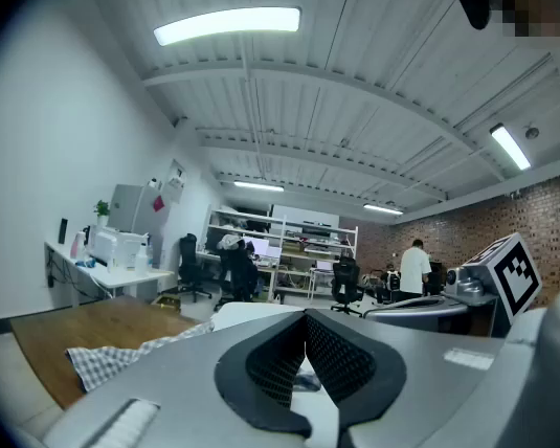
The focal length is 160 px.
* **camera-to-point [379, 252] distance:** 447 cm
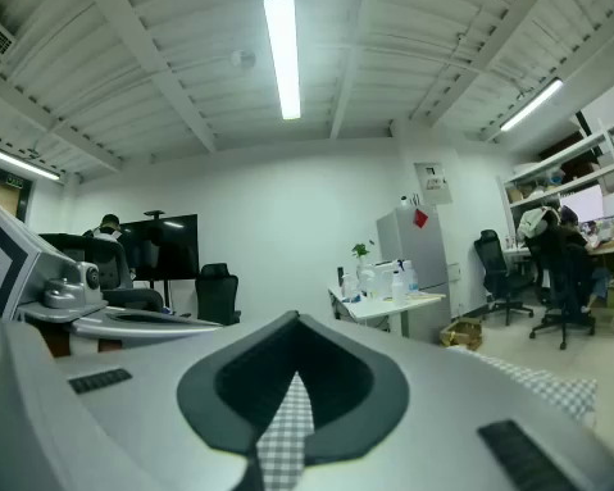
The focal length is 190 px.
* **camera-to-point [319, 91] distance:** 168 cm
